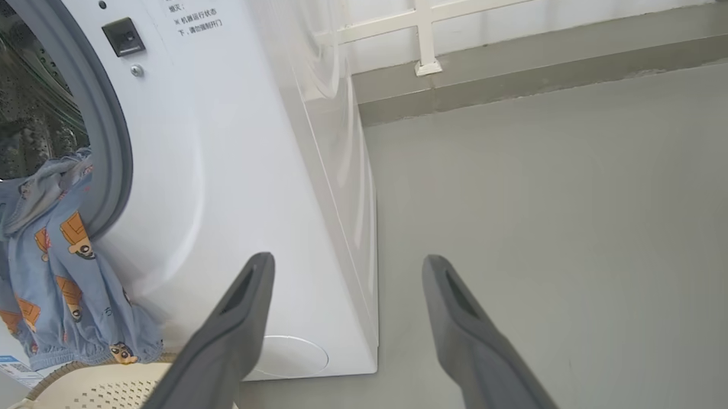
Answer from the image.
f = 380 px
**From this vantage point, how far off is the washing machine at [245, 159]?**
approximately 26.4 cm

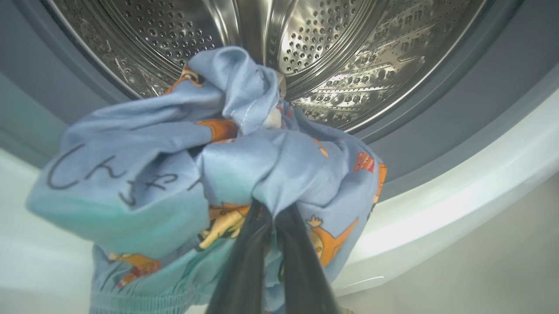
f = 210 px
**From this vantage point, how far off is the steel drum at [350, 65]?**
approximately 43.5 cm

